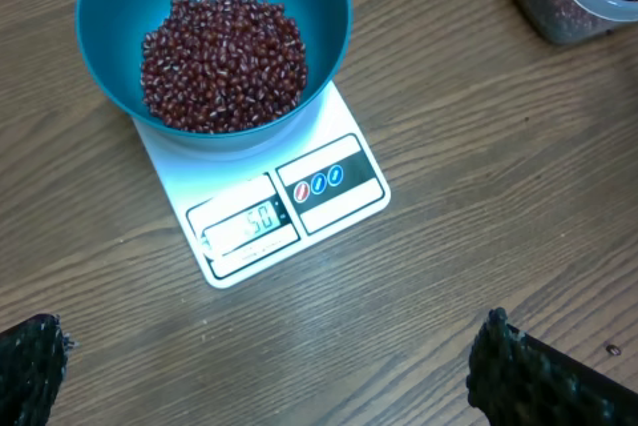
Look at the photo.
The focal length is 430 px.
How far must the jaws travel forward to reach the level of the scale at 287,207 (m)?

0.209 metres

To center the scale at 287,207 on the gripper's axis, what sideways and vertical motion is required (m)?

0.009 metres right, then 0.081 metres down

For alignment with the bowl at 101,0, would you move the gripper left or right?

Left

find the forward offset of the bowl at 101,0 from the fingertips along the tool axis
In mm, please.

229 millimetres

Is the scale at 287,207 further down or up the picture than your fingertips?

Up

